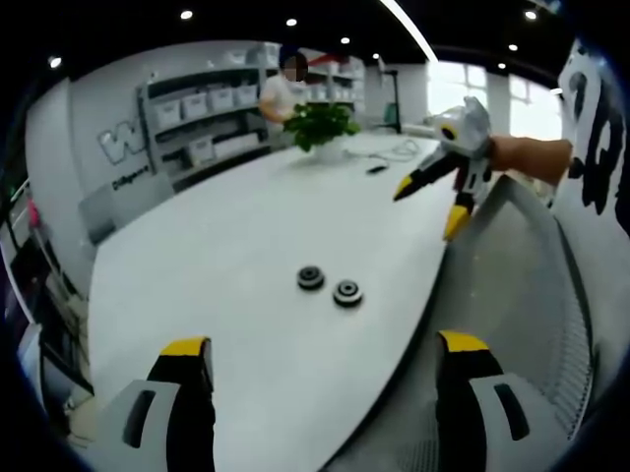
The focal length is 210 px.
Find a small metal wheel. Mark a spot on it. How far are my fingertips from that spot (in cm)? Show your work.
Where the fingertips would meet: at (325, 339), depth ≈ 11.6 cm
Small metal wheel: at (309, 277), depth ≈ 31.6 cm
Ahead = object depth − fingertip depth = 31.6 − 11.6 = 20.0 cm
Right of the fingertips ≈ -2.0 cm
Down from the fingertips ≈ -0.3 cm
Total distance = √(ahead² + right² + down²) = √(20.0² + (-2.0)² + (-0.3)²) = 20.1 cm
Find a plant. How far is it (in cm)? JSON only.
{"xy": [316, 125], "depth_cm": 81.4}
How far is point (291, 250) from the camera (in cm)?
41.2
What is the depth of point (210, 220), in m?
0.58
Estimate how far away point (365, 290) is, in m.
0.31
